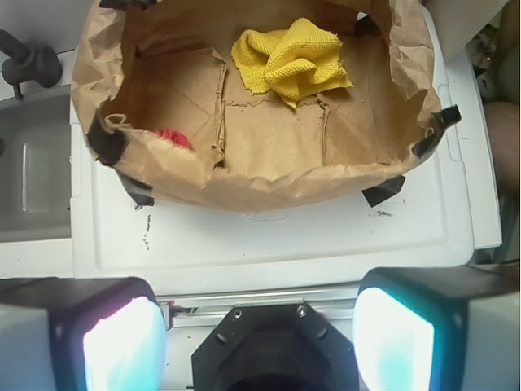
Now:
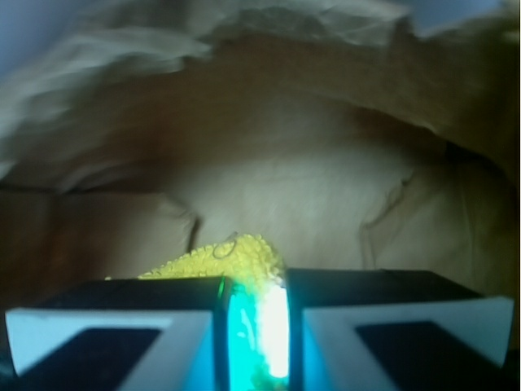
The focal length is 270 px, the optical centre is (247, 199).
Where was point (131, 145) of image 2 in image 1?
[190, 22]
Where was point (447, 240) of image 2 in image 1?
[356, 73]
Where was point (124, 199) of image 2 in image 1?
[179, 59]
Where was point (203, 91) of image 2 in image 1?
out of view
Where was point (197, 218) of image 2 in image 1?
[227, 68]
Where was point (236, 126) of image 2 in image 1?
[252, 14]
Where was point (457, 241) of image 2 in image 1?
[360, 73]
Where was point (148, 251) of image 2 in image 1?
[196, 88]
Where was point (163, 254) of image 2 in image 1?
[206, 89]
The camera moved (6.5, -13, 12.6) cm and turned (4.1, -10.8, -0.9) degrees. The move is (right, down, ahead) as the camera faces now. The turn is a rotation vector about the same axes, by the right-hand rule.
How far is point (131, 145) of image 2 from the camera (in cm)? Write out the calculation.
Match in image 1: (190, 22)
Lens distortion: too large to triangulate
Depth ≈ 15.7 cm
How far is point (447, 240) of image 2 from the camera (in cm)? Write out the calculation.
Match in image 1: (356, 73)
Lens distortion: too large to triangulate
Depth ≈ 12.8 cm
